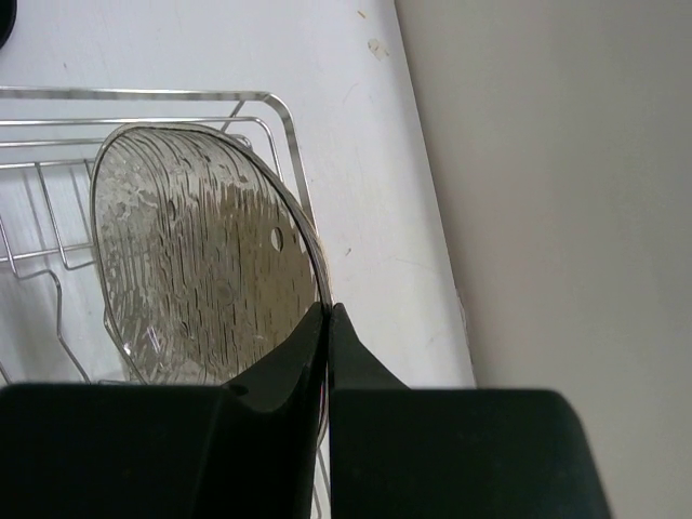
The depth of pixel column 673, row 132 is 37.4 centimetres.
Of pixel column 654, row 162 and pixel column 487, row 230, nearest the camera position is pixel column 654, row 162.
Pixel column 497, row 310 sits 56.5 centimetres from the camera.
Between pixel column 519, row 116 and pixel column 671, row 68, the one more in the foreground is pixel column 671, row 68.
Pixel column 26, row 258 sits 30.7 centimetres from the camera.
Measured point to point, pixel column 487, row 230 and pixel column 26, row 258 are 48.4 centimetres apart.
